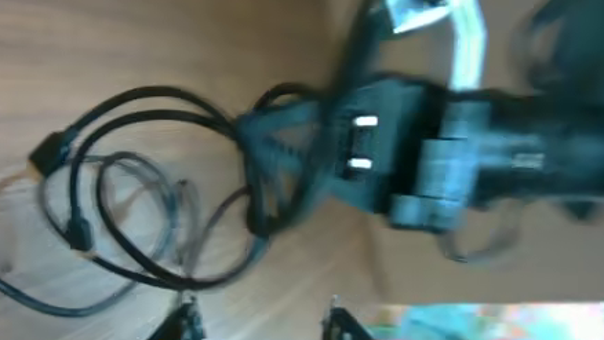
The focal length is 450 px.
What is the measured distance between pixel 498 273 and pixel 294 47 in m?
0.579

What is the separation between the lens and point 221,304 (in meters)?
0.524

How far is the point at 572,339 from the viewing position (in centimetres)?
209.3

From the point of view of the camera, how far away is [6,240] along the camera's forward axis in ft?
1.055

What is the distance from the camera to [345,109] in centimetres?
21.6

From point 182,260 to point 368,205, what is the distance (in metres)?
0.314

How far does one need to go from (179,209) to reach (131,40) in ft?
0.618

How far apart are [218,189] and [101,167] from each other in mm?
168

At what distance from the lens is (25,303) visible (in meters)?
0.328

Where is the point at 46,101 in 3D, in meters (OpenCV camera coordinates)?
(-0.219, -0.059, 0.366)

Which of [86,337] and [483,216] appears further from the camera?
[483,216]

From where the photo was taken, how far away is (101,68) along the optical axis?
0.420 m

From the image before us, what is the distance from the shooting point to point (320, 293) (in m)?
0.739

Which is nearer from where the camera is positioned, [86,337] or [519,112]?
[519,112]

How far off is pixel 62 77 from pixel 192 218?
20.2cm

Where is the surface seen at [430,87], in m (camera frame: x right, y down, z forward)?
(0.061, -0.039, 0.218)

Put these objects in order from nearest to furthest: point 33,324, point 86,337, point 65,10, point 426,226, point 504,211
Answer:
point 426,226 → point 33,324 → point 86,337 → point 65,10 → point 504,211

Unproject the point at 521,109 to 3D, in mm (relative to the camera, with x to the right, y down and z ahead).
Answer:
(107, -30, 227)

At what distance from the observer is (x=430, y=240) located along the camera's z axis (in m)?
0.936

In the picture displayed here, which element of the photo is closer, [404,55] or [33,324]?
[33,324]

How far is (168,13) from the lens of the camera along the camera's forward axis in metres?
0.513

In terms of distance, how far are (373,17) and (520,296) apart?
0.822 metres

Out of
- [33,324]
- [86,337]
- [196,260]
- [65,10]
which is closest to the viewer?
[33,324]
